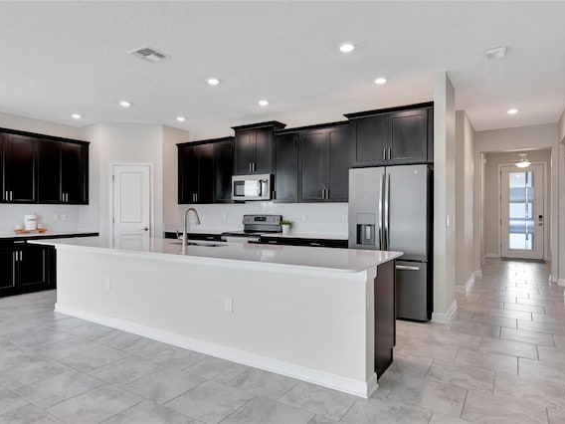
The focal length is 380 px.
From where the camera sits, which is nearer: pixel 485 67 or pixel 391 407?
pixel 391 407

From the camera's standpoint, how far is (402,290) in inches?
168

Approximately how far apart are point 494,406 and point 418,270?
1857mm

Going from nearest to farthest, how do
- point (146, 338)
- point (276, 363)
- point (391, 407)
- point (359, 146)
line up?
point (391, 407) < point (276, 363) < point (146, 338) < point (359, 146)

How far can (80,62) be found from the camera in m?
3.69

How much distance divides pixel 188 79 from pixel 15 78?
1888mm

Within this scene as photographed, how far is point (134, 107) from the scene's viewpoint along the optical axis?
544 cm

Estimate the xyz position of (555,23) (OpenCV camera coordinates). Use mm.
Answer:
(2101, -1453, 3037)

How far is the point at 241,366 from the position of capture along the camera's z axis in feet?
9.56

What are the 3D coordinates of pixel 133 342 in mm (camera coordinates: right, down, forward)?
(-1347, 1183, 3423)

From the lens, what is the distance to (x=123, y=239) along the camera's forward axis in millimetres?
4184

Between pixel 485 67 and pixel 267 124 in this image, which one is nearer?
pixel 485 67

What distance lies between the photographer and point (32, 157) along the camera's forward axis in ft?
18.6

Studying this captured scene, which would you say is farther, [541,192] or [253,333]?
[541,192]

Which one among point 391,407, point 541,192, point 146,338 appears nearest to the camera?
point 391,407

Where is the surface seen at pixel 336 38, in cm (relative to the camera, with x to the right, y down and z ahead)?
(45, -145, 323)

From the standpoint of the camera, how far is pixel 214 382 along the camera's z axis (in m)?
2.64

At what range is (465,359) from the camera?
314cm

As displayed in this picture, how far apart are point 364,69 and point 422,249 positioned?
197 cm

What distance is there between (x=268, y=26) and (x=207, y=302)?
7.48 ft

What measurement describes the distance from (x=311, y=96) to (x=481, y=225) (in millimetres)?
5037

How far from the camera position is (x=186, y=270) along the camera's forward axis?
3.28m

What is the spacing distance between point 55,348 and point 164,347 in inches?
37.1
